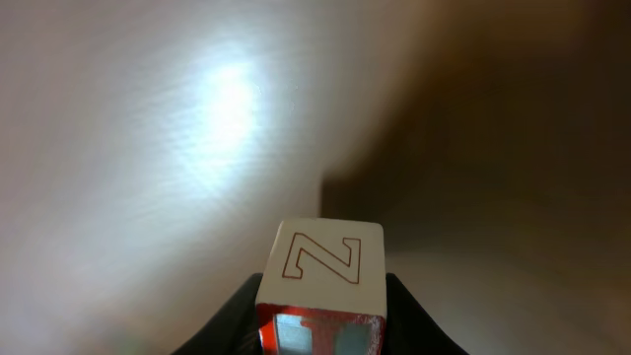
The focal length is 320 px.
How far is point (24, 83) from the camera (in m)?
0.107
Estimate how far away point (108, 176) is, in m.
0.123
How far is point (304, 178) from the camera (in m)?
0.108
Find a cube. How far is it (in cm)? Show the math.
Position in the image: (320, 297)
Edges: (259, 286), (385, 286)
Size in the image = 385 - 259 = 126 px
Actual size ≈ 3.0 cm
Distance = focal length · actual size / size in the image = 320 · 3.0 / 126 = 7.6 cm
